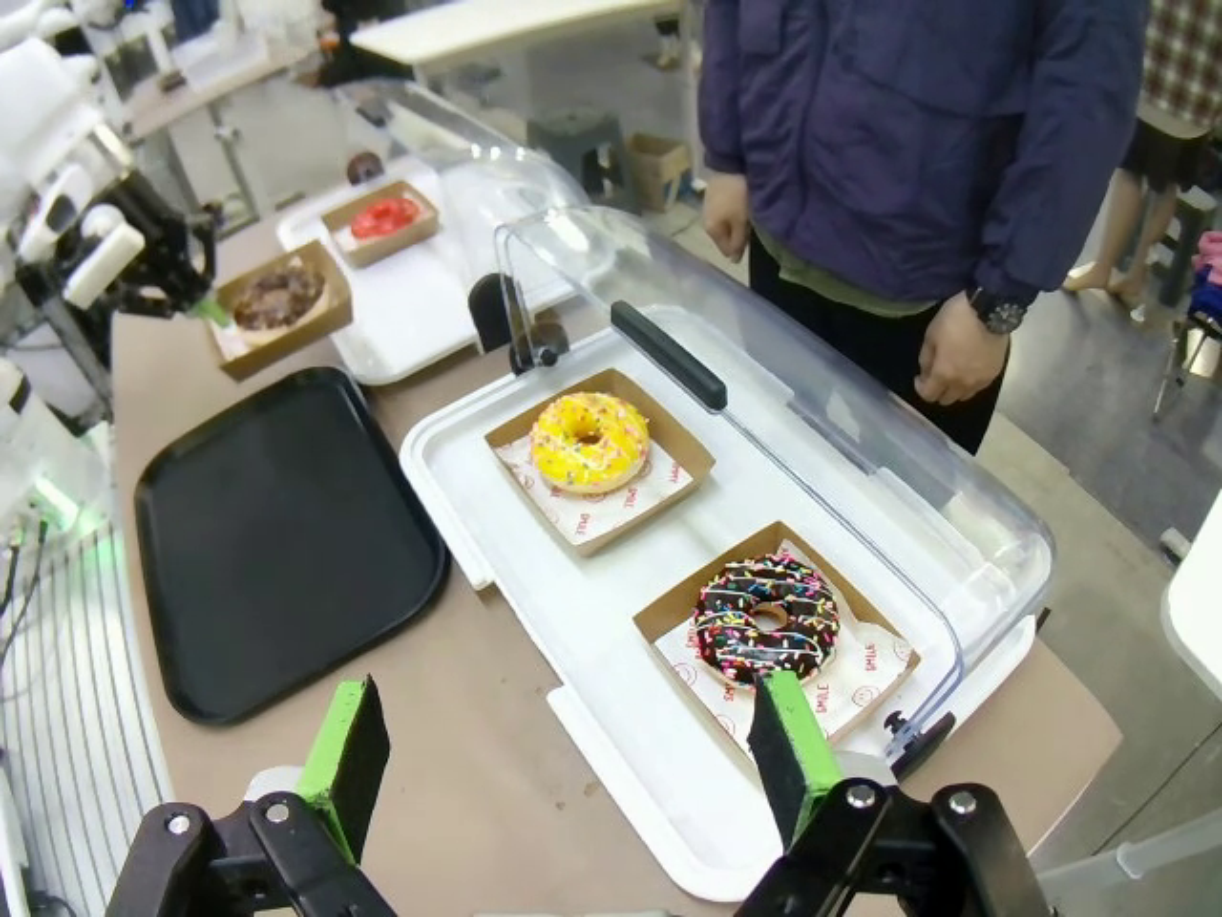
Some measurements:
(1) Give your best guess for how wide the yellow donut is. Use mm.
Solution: About 92 mm.
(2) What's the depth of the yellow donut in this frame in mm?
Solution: About 552 mm.
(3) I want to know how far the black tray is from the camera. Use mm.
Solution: About 547 mm.
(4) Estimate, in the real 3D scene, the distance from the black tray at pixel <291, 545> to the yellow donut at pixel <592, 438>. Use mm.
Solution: About 274 mm.
